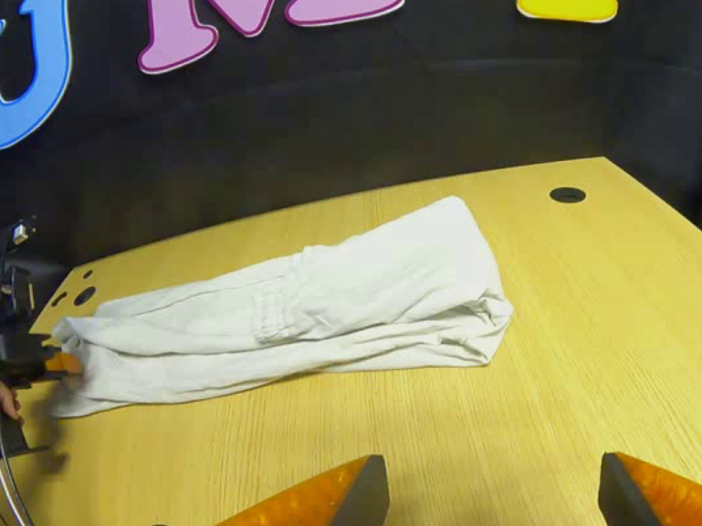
How distant is the point at (616,104) from the trousers at (295,314), in inches? No need to be exact.
24 inches.
Depth reading at the trousers at (295,314), in inches? No need to be exact.
18 inches.
What's the z-distance of the point at (616,104) from the camera, in inches? No need to be exact.
22 inches.
What's nearer the camera in this picture, the point at (406,326) or the point at (584,51)?
The point at (406,326).
Give me the depth of the point at (434,395). Use inches. No need to be exact.
14 inches.
